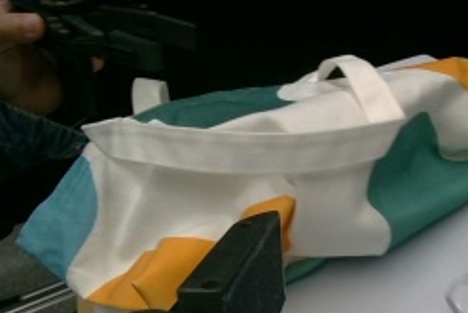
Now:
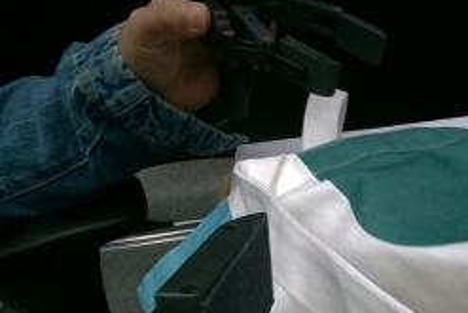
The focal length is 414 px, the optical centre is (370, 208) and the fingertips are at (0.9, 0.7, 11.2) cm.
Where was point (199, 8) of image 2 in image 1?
[32, 17]
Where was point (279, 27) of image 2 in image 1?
[105, 28]
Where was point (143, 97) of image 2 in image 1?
out of view
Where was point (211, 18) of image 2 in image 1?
[45, 23]
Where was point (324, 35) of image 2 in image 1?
[147, 34]
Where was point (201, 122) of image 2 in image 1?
[54, 122]
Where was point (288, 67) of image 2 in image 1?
[121, 52]
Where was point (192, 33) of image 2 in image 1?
[30, 37]
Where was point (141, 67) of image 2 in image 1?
out of view
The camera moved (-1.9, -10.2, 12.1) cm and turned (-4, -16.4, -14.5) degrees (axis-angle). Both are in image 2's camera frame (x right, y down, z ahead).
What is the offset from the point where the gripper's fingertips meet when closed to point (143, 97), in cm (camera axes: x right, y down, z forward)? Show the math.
In image 1: out of view, so can't triangulate
Estimated depth ~ 29.3 cm
Right of the camera ~ -16.3 cm
Down from the camera ~ -7.9 cm
From the fingertips = (right, down, depth) - fingertips = (-16.3, -7.9, 29.3) - (0.9, 0.7, 11.2) = (-17.2, -8.6, 18.1) cm
Between the fingers? no
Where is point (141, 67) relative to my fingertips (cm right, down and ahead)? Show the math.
In image 1: out of view, so can't triangulate
Estimated depth ~ 28.8 cm
Right of the camera ~ -16.1 cm
Down from the camera ~ -9.9 cm
From the fingertips = (right, down, depth) - fingertips = (-16.1, -9.9, 28.8) - (0.9, 0.7, 11.2) = (-17.0, -10.6, 17.6) cm
Between the fingers? no
